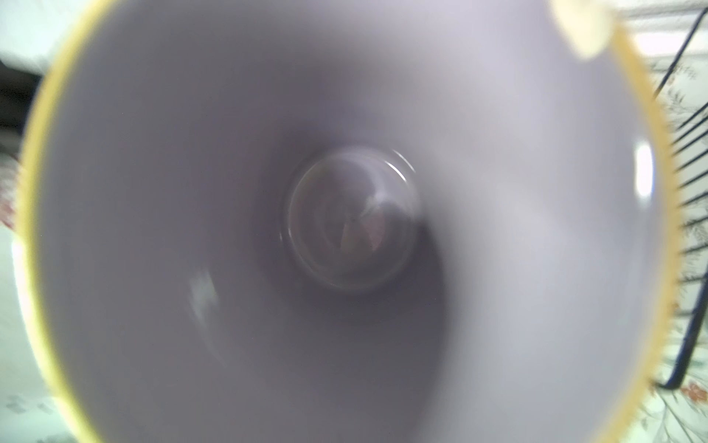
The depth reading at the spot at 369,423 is two inches.
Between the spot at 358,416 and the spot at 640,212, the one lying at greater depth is the spot at 358,416.
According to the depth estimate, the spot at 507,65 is two inches from the camera.
